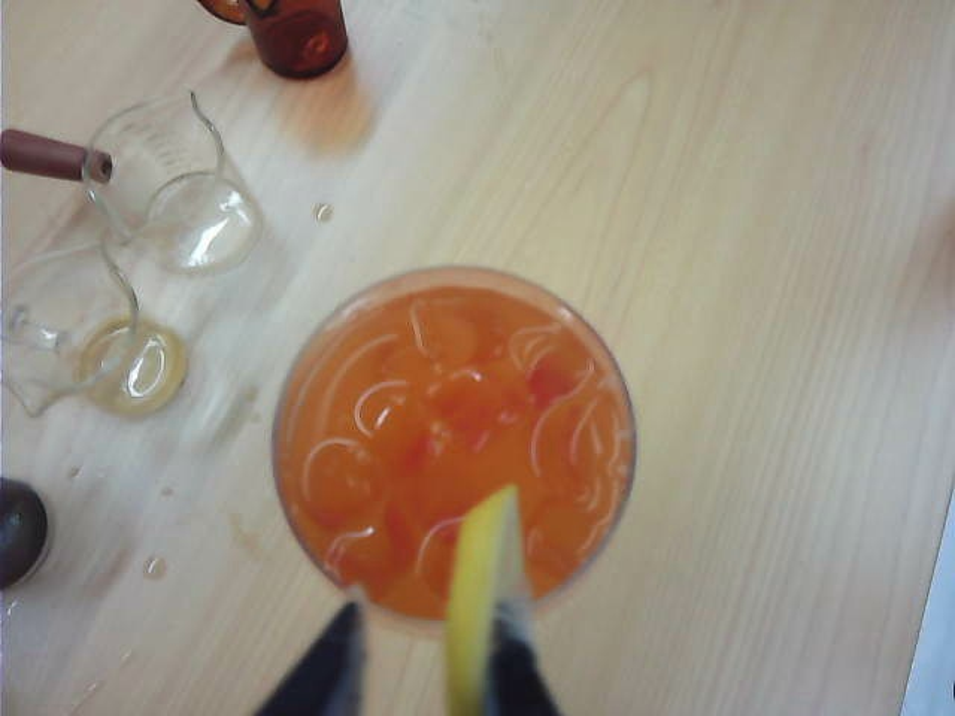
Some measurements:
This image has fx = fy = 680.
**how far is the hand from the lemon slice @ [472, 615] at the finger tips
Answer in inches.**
Estimated at 0.4 in.

